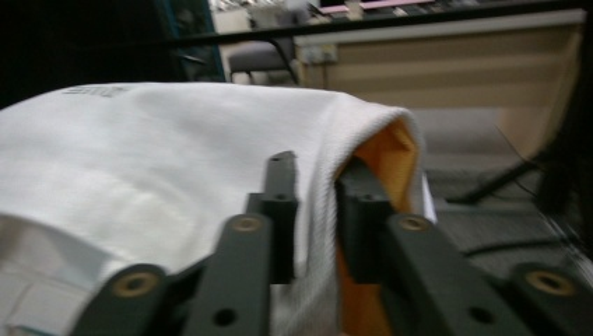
Prompt: Who is nearer to the camera, the spot at (463, 52) or the spot at (255, 79)?
Response: the spot at (463, 52)

Prompt: the depth at the spot at (460, 48), in m?
Response: approx. 1.33 metres

Prompt: Tell me the distance from the viewpoint to the spot at (374, 63). Report lengths in m.
Response: approx. 1.43 metres

Prompt: Distance of the spot at (499, 228) from the lens, in m?
Response: approx. 1.21 metres

Prompt: Calculate the distance from the spot at (374, 63) to the spot at (255, 79). Report lengths in m.
Response: approx. 2.26 metres

Prompt: What's the 3D distance the spot at (460, 48) to the spot at (499, 228), in m?
Response: approx. 0.79 metres

Prompt: the camera and the spot at (130, 76) less than 0.8 metres apart? (Y/N)
Response: N

